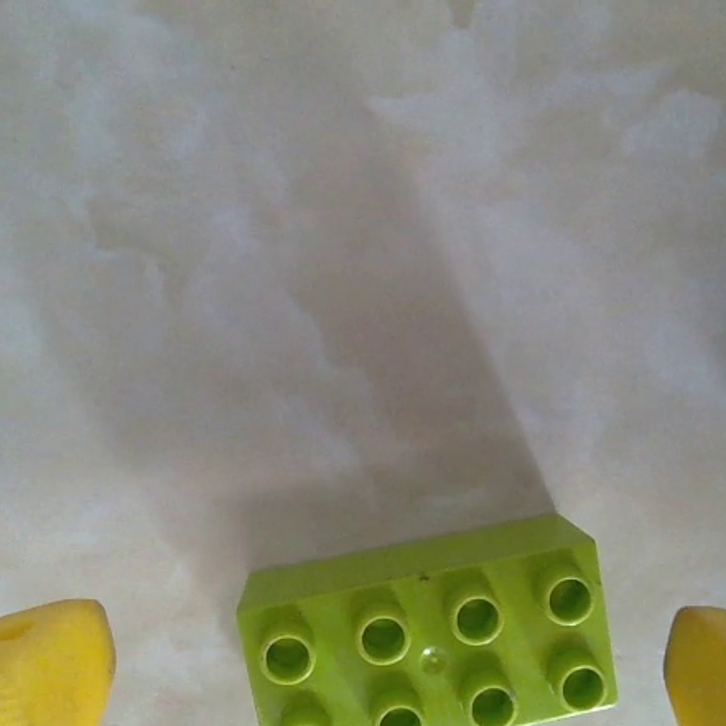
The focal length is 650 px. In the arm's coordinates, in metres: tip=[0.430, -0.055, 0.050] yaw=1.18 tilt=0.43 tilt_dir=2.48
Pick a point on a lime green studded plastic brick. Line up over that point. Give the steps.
Lime green studded plastic brick: pixel (463, 634)
Where the gripper would land: (377, 598)
Gap right in the picture ~ 0.014 m
Gap up in the picture ~ -0.005 m
Picture right, in the arm's axes = (cos(yaw), sin(yaw)) = (cos(1.18), sin(1.18)) = (0.381, 0.925)
Picture up, in the arm's axes = (-sin(yaw), cos(yaw)) = (-0.925, 0.381)
Move = gap right * picture right + gap up * picture up = 0.014 * (0.381, 0.925) + (-0.005) * (-0.925, 0.381) = (0.010, 0.011) m
New position = tip + move = (0.430, -0.055) + (0.010, 0.011) = (0.440, -0.044) m
Distance to move = sqrt(0.010**2 + 0.011**2) = 0.015 m
Lined up to begin with (within 0.02 m)? 0.015 < 0.02, so yes
